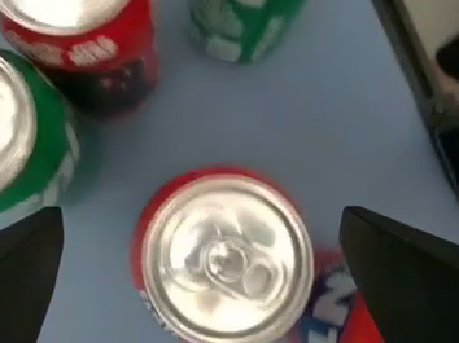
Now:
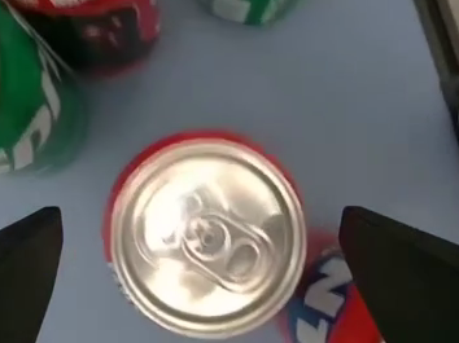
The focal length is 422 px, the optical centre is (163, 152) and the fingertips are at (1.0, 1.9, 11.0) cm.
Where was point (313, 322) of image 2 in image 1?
[323, 332]
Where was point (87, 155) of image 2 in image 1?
[103, 188]
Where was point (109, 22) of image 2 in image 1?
[122, 74]
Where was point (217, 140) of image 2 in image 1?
[229, 175]
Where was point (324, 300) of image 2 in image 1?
[332, 311]
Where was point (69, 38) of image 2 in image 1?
[84, 88]
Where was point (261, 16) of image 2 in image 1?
[251, 55]
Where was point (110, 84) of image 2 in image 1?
[119, 125]
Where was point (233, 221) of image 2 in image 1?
[248, 246]
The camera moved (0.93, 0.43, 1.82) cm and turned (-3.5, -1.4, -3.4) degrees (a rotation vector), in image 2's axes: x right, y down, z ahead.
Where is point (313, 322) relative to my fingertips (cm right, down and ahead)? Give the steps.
In image 1: (323, 332)
Lens distortion: small
Without the rotation = (323, 332) rotated by (3.5, 1.4, 3.4) degrees = (321, 313)
Parallax in y = 313 - 322 = -9 px, too small to triangulate
Estimated depth ≈ 14.2 cm
Right of the camera = (x - centre x) · depth / focal length = (313 - 163) · 14.2 / 422 = 5.0 cm
Down from the camera = (y - centre y) · depth / focal length = (322 - 152) · 14.2 / 422 = 5.7 cm
Offset = (right, down, depth) - fingertips = (5.0, 5.7, 14.2) - (1.0, 1.9, 11.0) = (4.0, 3.8, 3.2) cm
Would the fingertips close on that exact spot? no
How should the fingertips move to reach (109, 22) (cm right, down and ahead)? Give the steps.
In image 1: (122, 74)
Lens distortion: small
Without the rotation = (122, 74) rotated by (3.5, 1.4, 3.4) degrees = (137, 45)
Parallax in x = 137 - 109 = 28 px
Pixels from centre = 137 - 163 = -26 px
Depth = (focal length · move right - pixels from centre · move ahead) / parallax = (422 · 0.93 - (-26) · 1.82) / 28 = (392.46 - (-47.32)) / 28 = 439.78 / 28 = 15.7 cm
Right of the camera = (x - centre x) · depth / focal length = (109 - 163) · 15.7 / 422 = -2.0 cm
Down from the camera = (y - centre y) · depth / focal length = (22 - 152) · 15.7 / 422 = -4.8 cm
Offset = (right, down, depth) - fingertips = (-2.0, -4.8, 15.7) - (1.0, 1.9, 11.0) = (-3.0, -6.7, 4.7) cm
Would the fingertips close on that exact spot? no
